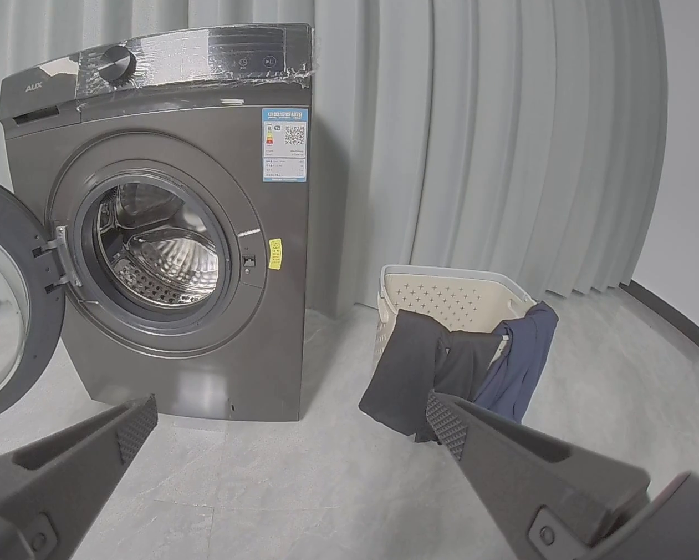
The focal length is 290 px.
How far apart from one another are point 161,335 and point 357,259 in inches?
28.40

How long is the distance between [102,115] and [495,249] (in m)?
1.31

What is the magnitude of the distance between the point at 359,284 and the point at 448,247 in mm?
365

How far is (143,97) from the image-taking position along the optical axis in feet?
0.99

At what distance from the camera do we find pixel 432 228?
1.09m

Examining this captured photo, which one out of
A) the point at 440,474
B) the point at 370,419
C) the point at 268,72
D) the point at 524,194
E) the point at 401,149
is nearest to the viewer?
the point at 268,72

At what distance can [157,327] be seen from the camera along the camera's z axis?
1.632ft

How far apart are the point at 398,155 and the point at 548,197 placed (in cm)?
78.9

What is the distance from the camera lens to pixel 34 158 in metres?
0.29

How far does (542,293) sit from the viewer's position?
1368 mm

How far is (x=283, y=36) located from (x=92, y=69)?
30.6 centimetres

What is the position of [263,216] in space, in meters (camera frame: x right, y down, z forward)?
(-0.134, -0.100, 0.434)

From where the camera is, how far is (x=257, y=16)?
0.64 metres

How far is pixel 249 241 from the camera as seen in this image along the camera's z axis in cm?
45.4

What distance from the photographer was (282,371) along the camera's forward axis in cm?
59.5

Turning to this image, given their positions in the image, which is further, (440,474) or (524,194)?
(524,194)

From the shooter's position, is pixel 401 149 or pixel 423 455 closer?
pixel 423 455

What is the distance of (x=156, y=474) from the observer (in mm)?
493

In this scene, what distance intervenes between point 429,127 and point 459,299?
0.60 m

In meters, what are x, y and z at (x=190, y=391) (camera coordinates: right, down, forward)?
(-0.358, 0.271, 0.587)

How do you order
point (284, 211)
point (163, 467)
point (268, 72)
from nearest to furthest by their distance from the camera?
point (268, 72) < point (284, 211) < point (163, 467)

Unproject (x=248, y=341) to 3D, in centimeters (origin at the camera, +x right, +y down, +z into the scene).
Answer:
(-19.5, 12.5, 54.2)

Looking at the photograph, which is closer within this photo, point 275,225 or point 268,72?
point 268,72
